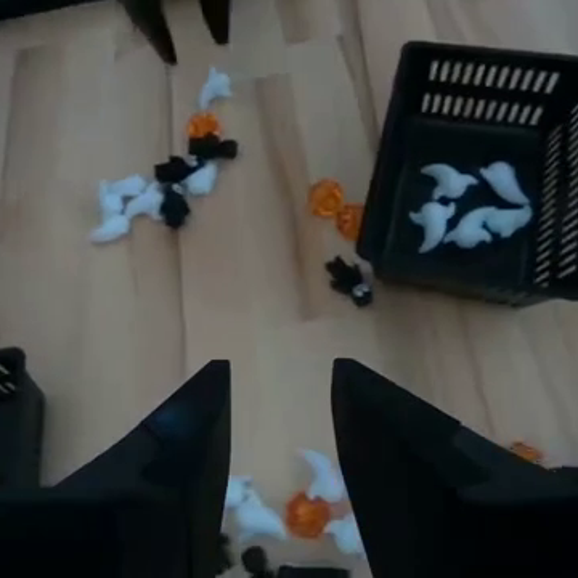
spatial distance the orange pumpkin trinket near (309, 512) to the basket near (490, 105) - 28 cm
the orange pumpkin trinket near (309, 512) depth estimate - 27 cm
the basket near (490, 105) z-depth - 34 cm
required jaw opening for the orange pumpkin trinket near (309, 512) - 2 cm
